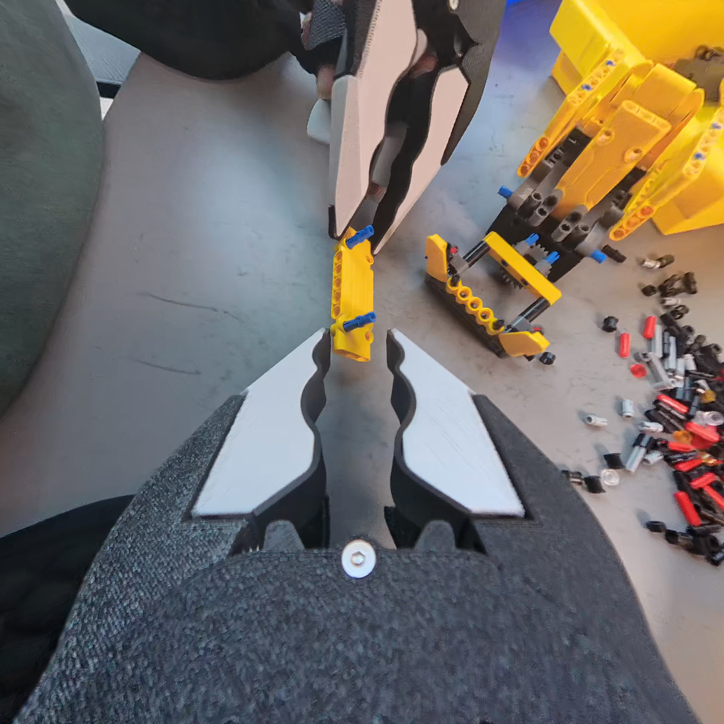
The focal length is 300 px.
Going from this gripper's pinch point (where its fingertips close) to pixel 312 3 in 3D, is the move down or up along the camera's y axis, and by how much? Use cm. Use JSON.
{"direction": "up", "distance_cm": 19.7}

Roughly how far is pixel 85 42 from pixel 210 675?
49.0cm

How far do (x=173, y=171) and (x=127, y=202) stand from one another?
36 millimetres

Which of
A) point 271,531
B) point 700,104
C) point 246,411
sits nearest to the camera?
point 271,531

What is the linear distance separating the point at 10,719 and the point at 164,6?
0.386 metres

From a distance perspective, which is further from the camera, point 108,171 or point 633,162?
point 108,171

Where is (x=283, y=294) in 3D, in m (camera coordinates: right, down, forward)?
(-0.046, -0.039, 0.178)

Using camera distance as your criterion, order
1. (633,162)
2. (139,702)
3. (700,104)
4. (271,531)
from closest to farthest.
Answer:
(139,702) → (271,531) → (633,162) → (700,104)

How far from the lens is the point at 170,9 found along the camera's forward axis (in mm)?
217

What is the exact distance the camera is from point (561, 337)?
0.626 feet

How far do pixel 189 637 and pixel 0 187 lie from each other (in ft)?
0.697

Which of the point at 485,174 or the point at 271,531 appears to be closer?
the point at 271,531

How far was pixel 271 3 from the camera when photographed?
23.4 cm

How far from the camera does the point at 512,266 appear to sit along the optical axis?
0.570ft

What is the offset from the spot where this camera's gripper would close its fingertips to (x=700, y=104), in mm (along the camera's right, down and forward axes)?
(188, -128, 16)

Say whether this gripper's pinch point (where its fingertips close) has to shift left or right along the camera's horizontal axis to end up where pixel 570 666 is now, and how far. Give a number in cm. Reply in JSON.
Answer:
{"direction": "right", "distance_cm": 2.8}

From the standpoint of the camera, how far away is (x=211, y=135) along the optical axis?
211 mm

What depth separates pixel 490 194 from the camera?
0.733 ft

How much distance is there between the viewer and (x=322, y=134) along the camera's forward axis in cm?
16.2

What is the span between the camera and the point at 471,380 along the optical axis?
0.572 feet

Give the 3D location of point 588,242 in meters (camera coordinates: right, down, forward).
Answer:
(0.129, -0.068, 0.173)

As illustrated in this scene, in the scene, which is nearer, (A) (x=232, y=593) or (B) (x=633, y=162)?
(A) (x=232, y=593)

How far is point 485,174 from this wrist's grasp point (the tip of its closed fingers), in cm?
17.6

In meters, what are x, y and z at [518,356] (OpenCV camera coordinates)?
(0.087, -0.003, 0.169)

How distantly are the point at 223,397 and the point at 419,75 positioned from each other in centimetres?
19.4

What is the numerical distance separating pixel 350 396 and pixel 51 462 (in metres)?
0.138

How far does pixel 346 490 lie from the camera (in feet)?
0.484
